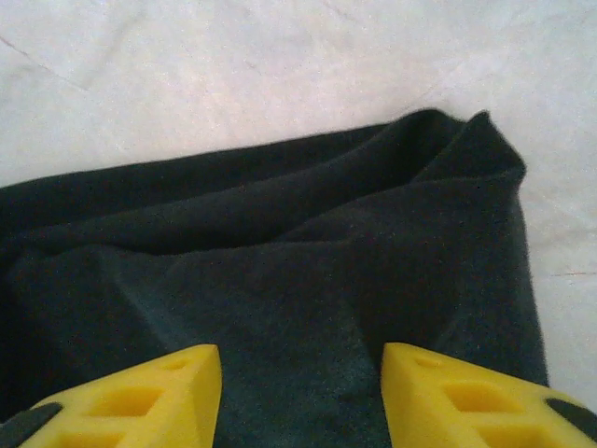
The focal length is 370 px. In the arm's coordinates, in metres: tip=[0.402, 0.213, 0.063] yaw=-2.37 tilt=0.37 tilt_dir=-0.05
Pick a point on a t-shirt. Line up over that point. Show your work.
T-shirt: at (280, 271)
Going straight down, the gripper lands at: (308, 346)
Error right in the image ~ -0.010 m
Error up in the image ~ 0.020 m
Image right, in the arm's axes = (cos(yaw), sin(yaw)) = (cos(-2.37), sin(-2.37)) = (-0.717, -0.697)
Image up, in the arm's axes = (-sin(yaw), cos(yaw)) = (0.697, -0.717)
Move = error right * image right + error up * image up = -0.010 * (-0.717, -0.697) + 0.020 * (0.697, -0.717) = (0.021, -0.007) m
Goal = tip + move = (0.402, 0.213) + (0.021, -0.007) = (0.423, 0.206) m
Length of the move = sqrt(0.021**2 + (-0.007)**2) = 0.022 m
Lined up before the move (within 0.02 m)? 0.022 >= 0.02, so no
